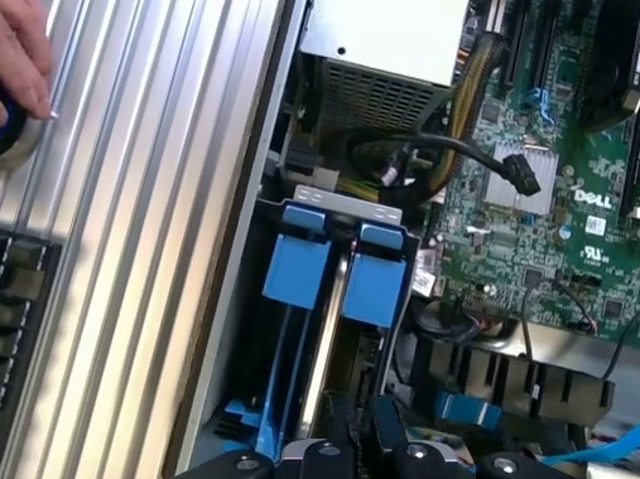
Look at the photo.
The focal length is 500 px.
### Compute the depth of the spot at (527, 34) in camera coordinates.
I'd say 0.350m.

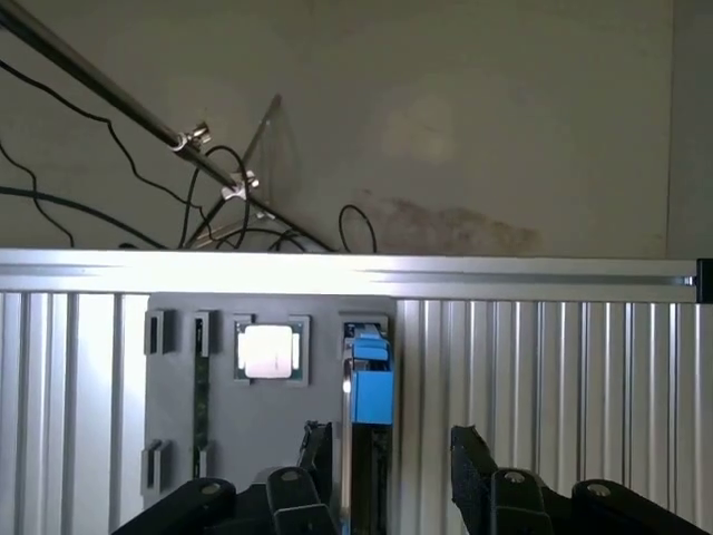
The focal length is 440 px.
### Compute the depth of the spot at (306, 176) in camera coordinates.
I'd say 1.217m.

